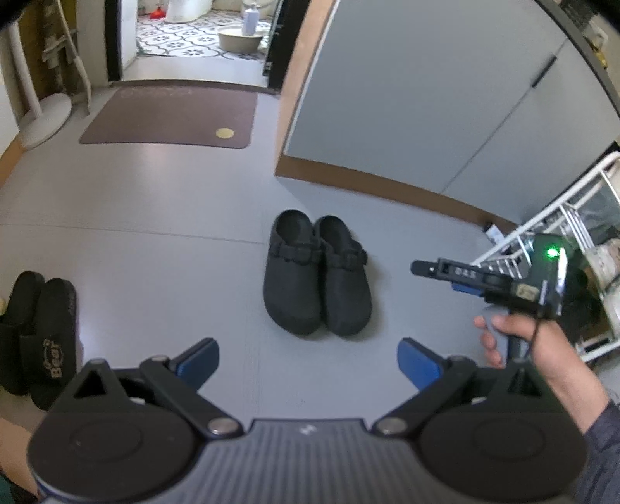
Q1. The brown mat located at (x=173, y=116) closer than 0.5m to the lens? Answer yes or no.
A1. No

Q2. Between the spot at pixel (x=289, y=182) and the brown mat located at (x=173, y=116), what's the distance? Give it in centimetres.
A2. 48.3cm

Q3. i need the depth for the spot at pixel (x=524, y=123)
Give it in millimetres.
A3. 531mm

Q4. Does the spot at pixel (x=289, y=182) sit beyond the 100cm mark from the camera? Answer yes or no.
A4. No

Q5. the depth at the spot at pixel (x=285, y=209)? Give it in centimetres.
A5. 73.0cm

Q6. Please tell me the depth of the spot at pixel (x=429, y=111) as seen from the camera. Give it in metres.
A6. 0.555m

